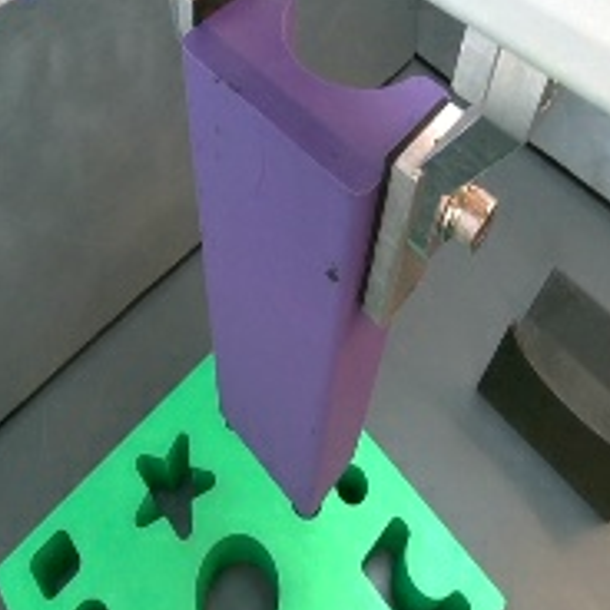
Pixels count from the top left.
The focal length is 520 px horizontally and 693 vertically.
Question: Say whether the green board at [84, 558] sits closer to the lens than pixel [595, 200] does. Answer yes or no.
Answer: Yes

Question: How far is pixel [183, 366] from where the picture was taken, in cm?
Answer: Approx. 44.3 cm

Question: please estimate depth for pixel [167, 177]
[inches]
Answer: Approx. 18.5 in

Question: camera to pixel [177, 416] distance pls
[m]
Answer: Approx. 0.369 m

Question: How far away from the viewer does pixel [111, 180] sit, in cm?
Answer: Approx. 44.0 cm

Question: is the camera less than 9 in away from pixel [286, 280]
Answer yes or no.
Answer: Yes

